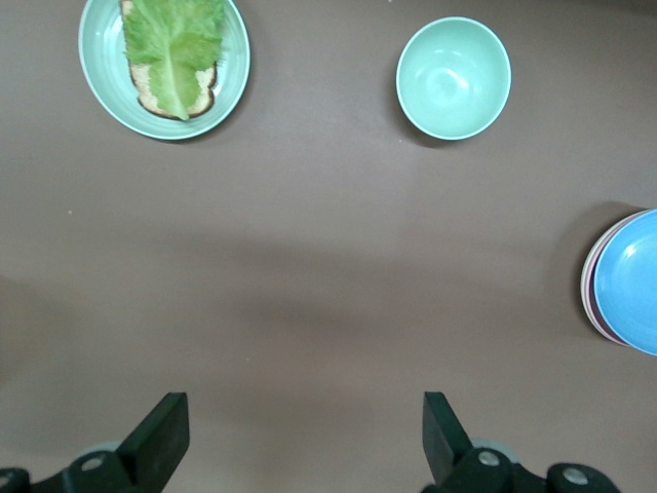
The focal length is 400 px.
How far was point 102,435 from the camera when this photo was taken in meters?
0.585

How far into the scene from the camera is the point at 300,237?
538mm

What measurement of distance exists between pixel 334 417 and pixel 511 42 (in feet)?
1.860

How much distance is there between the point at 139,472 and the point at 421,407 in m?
0.540

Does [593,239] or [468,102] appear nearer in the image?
[468,102]

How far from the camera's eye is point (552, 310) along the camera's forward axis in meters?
0.570

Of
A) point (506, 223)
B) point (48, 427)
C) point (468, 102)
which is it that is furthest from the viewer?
point (48, 427)

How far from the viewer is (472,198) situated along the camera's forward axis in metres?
0.537

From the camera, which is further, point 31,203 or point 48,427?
point 48,427

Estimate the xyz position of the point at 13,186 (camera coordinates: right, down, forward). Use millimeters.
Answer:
(-417, -85, 517)

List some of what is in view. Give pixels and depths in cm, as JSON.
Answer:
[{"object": "blue plate", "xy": [630, 283], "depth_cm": 54.9}, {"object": "pink plate", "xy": [589, 300], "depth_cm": 53.9}]

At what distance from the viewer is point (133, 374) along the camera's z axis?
22.41 inches

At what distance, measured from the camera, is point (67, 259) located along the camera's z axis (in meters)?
0.537

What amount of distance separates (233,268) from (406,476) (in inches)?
16.34

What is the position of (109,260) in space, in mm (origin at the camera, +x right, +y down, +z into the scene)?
(-303, 13, 538)

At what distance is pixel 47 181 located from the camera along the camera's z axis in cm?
51.7

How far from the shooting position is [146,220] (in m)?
0.530
